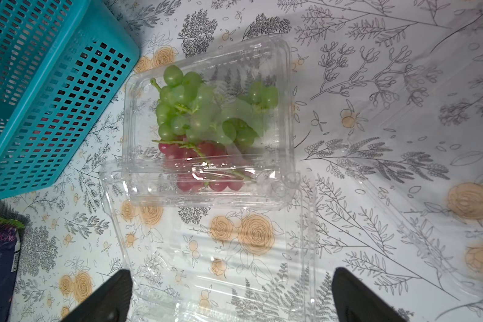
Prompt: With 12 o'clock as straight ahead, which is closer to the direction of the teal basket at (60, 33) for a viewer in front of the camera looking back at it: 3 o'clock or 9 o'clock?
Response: 3 o'clock

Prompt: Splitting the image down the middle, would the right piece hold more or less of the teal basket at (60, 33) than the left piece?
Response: less

